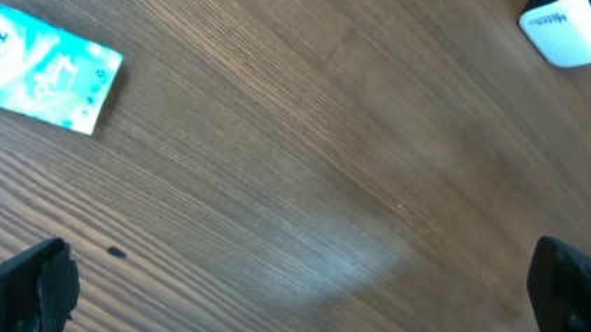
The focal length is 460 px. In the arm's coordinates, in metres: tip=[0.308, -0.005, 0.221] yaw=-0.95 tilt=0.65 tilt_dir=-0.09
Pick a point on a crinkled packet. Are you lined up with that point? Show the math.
Crinkled packet: pixel (37, 72)
Where the gripper would land if lowered straight down: (145, 158)
Offset right in the picture ≈ -0.063 m
Offset up in the picture ≈ 0.053 m
Picture right, in the arm's axes = (cos(yaw), sin(yaw)) = (cos(-0.95), sin(-0.95)) = (0.582, -0.813)
Picture up, in the arm's axes = (-sin(yaw), cos(yaw)) = (0.813, 0.582)
Move = offset right × picture right + offset up × picture up = -0.063 × (0.582, -0.813) + 0.053 × (0.813, 0.582) = (0.006, 0.082) m
New position = tip + move = (0.308, -0.005) + (0.006, 0.082) = (0.314, 0.077) m
Distance to move = √(0.006² + 0.082²) = 0.082 m
Lined up (within 0.02 m)? 0.082 ≥ 0.02, so no
